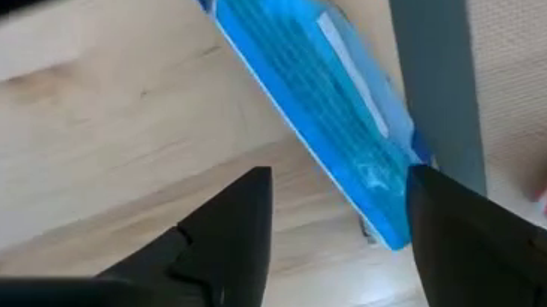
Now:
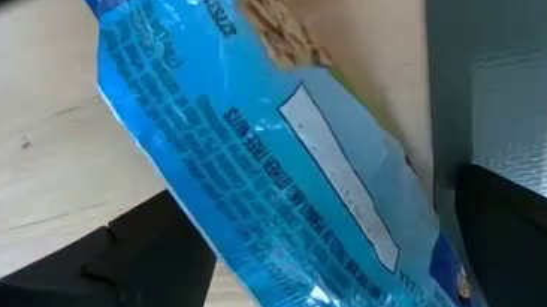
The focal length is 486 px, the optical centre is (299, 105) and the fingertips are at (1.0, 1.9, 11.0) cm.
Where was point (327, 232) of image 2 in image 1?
[348, 101]
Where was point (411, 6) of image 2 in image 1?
out of view
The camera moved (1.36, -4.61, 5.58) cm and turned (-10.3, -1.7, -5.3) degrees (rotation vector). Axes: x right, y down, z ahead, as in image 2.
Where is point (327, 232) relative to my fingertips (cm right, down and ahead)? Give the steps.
In image 1: (348, 101)
Lens distortion: small
With the camera's turn undone = (348, 101) rotated by (10.3, 1.7, 5.3) degrees = (368, 18)
Parallax in y = 18 - 232 = -214 px
Pixels from centre = 18 - 105 = -87 px
Depth = (focal length * move down - pixels from centre * move ahead) / parallax = (486 * (-4.61) - (-87) * 5.58) / (-214) = (-2240.46 - (-485.46)) / (-214) = -1755 / (-214) = 8.2 cm
Right of the camera = (x - centre x) * depth / focal length = (327 - 299) * 8.2 / 486 = 0.5 cm
Down from the camera = (y - centre y) * depth / focal length = (232 - 105) * 8.2 / 486 = 2.1 cm
From the fingertips = (right, down, depth) - fingertips = (0.5, 2.1, 8.2) - (1.0, 1.9, 11.0) = (-0.5, 0.2, -2.8) cm
Would closing now pinch that exact spot? maybe
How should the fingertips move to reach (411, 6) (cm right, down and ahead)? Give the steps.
In image 1: out of view, so can't triangulate
Estimated depth ≈ 9.0 cm
Right of the camera = (x - centre x) * depth / focal length = (411 - 299) * 9.0 / 486 = 2.1 cm
Down from the camera = (y - centre y) * depth / focal length = (6 - 105) * 9.0 / 486 = -1.8 cm
From the fingertips = (right, down, depth) - fingertips = (2.1, -1.8, 9.0) - (1.0, 1.9, 11.0) = (1.1, -3.7, -2.0) cm
Would closing now pinch that exact spot? no
